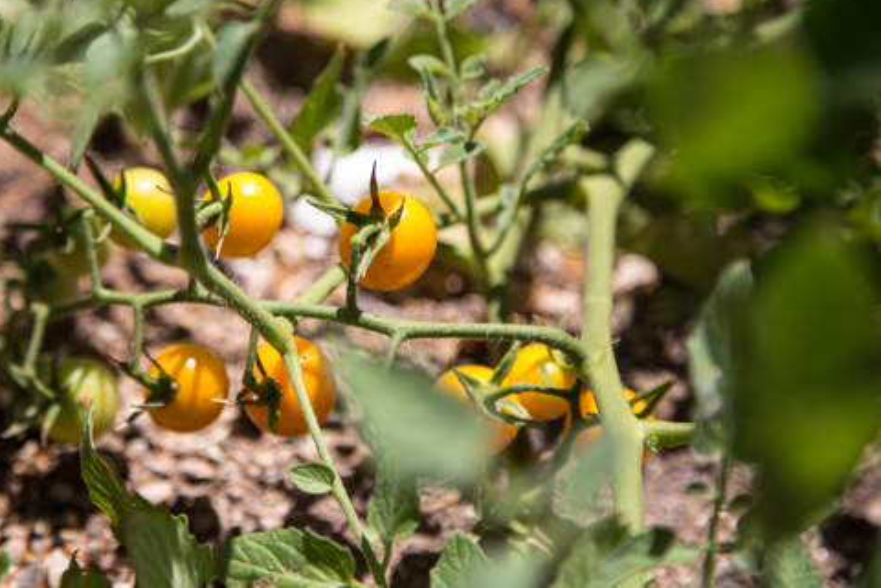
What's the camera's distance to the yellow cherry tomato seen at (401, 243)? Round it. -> 21cm
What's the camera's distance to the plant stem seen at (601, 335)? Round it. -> 23cm
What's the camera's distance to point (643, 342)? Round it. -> 32cm
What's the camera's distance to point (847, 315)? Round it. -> 10cm
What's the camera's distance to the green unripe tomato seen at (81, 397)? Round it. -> 26cm
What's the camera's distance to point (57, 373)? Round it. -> 26cm
